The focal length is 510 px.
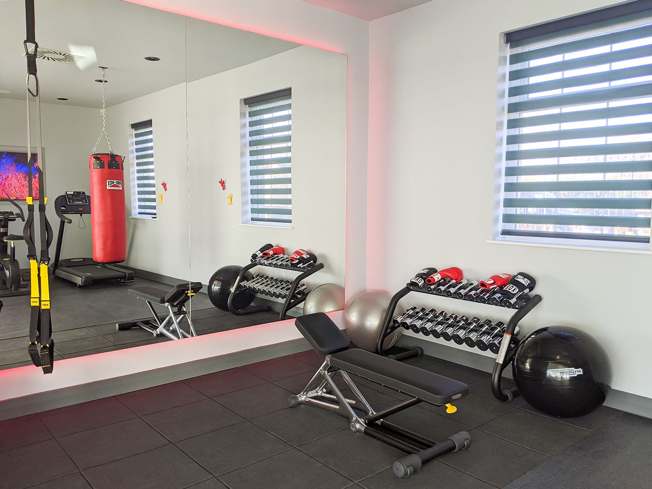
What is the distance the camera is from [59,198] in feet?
9.92

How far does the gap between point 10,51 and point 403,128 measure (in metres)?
2.79

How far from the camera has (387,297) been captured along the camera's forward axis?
4219 mm

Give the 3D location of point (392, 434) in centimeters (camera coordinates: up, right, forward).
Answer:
(-102, 36, 271)

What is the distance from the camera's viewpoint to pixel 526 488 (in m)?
2.23

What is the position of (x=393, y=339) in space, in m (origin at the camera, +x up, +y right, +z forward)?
(-0.76, 0.54, 4.05)

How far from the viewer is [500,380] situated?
3266 millimetres

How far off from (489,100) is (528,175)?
0.61m

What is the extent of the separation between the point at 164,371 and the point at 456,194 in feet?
8.11

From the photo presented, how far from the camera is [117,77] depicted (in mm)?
3096

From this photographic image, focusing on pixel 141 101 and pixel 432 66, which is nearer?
pixel 141 101

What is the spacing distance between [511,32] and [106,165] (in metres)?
2.85

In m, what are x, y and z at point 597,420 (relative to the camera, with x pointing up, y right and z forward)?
(-1.01, 1.56, 2.91)

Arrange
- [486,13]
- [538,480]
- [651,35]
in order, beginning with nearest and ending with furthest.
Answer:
[538,480] < [651,35] < [486,13]

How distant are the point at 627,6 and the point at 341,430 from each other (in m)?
2.93

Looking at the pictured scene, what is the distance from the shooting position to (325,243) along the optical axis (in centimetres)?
427

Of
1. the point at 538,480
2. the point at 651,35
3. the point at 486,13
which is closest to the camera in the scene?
the point at 538,480

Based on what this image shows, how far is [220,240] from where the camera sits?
3.68 meters

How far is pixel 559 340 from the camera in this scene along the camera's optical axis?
2904mm

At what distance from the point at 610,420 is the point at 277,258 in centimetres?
247

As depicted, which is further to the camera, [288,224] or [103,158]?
[288,224]

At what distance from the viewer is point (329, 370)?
3.07m

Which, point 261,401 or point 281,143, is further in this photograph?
point 281,143
